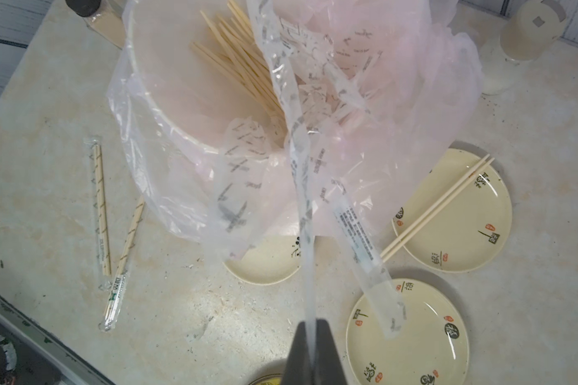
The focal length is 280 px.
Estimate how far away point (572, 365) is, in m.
0.340
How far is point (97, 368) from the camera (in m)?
0.414
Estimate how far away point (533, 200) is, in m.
0.369
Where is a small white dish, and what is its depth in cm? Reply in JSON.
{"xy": [417, 365], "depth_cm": 35.8}
